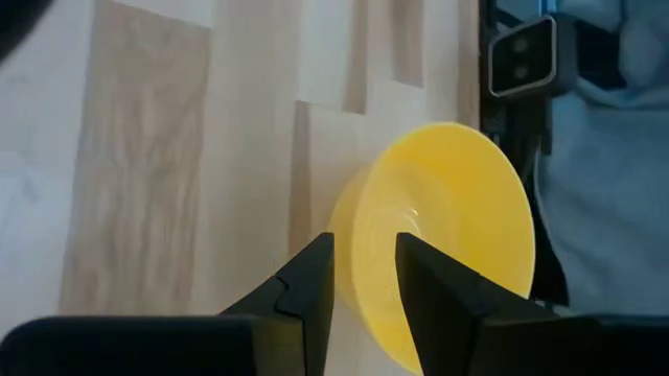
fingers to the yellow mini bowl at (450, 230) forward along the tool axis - 4 inches
